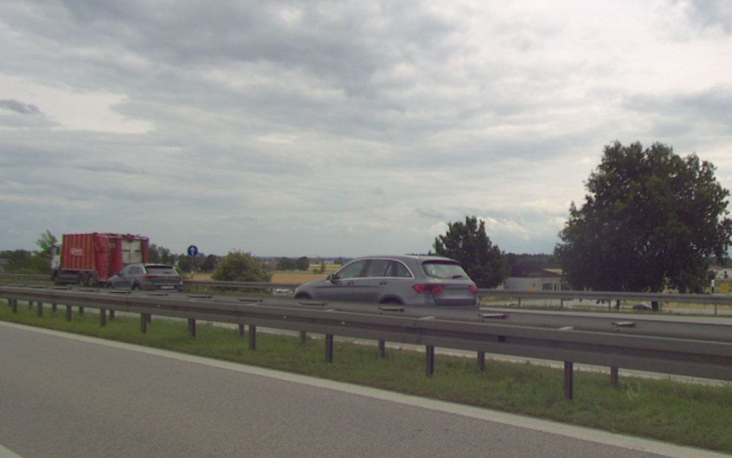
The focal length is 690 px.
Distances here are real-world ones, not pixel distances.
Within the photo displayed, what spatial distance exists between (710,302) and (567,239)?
15.6 meters

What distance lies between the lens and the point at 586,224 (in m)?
40.1

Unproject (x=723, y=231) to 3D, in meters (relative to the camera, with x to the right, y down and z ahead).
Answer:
(20.73, 0.10, 37.84)

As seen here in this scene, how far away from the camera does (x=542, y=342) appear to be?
658cm

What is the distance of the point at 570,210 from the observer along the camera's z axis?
4121cm

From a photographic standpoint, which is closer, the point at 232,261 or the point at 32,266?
the point at 232,261

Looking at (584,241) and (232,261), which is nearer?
(584,241)

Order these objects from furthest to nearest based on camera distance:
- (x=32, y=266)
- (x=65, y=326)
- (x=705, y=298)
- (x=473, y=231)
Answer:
(x=32, y=266)
(x=473, y=231)
(x=705, y=298)
(x=65, y=326)

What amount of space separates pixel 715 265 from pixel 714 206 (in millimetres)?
5111

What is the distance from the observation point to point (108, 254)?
44731 millimetres

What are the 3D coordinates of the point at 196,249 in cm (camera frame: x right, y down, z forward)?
(-1092, 134, 4815)

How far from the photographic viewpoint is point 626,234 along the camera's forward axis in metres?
36.9

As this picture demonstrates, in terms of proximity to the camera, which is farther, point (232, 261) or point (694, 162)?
point (232, 261)

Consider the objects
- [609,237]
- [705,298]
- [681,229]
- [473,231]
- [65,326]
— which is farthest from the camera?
[473,231]

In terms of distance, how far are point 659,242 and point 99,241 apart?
1302 inches

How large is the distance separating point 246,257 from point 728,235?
5253 cm

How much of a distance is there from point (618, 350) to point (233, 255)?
242ft

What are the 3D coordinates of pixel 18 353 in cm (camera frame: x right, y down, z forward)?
(-547, 195, 1209)

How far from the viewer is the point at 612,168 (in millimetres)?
39417

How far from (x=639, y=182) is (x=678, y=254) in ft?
16.1

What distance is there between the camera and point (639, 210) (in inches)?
1447

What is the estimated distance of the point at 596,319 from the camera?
8.08 meters

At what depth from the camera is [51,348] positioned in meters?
12.8
